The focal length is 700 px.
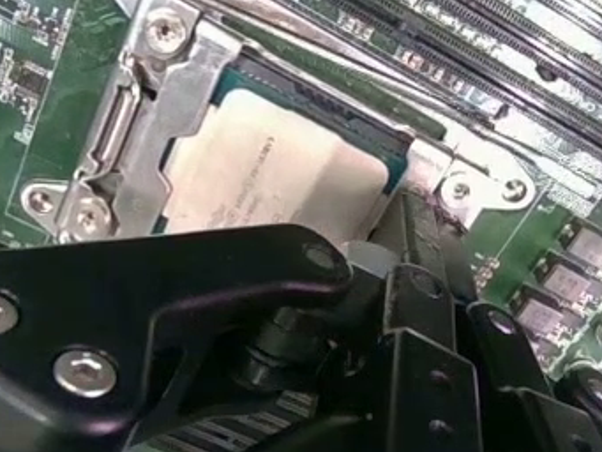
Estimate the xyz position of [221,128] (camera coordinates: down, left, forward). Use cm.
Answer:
(-2.1, 1.6, 15.2)

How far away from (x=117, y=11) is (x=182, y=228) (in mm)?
48

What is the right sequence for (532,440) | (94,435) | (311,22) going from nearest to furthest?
(94,435), (532,440), (311,22)

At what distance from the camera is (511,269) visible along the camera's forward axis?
0.167 meters

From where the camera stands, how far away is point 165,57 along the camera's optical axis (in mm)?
149

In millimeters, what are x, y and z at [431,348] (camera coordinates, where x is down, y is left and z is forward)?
(17, -18, 96)

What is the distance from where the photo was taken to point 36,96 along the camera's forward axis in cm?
16.2

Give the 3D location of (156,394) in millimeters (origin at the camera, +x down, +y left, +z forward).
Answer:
(23, 19, 94)

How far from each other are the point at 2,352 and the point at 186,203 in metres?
0.092

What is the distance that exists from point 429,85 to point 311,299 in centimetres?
6.7

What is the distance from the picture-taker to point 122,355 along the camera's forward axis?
7.5 cm

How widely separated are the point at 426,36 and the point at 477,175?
1.25 inches

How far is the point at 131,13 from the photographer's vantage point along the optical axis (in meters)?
0.151

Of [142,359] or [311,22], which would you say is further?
[311,22]

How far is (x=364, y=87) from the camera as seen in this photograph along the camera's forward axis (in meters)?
0.150

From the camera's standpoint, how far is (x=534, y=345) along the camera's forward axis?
0.169m

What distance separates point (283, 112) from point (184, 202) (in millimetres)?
31

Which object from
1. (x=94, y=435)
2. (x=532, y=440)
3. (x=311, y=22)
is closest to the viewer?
(x=94, y=435)

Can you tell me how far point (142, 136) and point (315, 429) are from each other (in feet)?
0.303

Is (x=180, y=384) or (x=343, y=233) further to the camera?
(x=343, y=233)

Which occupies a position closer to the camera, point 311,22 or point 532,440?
point 532,440

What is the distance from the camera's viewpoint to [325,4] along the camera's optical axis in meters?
0.146

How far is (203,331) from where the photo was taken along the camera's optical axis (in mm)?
94
